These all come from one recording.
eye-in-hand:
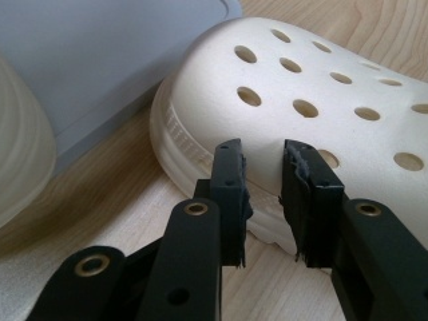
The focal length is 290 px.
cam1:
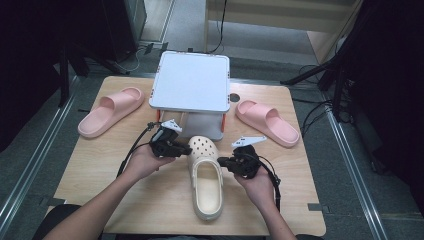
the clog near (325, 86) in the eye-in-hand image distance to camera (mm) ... 101
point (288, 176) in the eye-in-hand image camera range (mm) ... 87
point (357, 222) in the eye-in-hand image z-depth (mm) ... 62
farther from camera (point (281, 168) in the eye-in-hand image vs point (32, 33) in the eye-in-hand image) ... point (32, 33) in the eye-in-hand image
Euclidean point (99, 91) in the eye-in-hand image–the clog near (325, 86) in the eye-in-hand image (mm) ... 118
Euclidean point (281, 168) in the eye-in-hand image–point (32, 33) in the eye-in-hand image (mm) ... 158
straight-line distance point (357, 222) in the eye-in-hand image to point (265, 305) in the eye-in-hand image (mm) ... 99
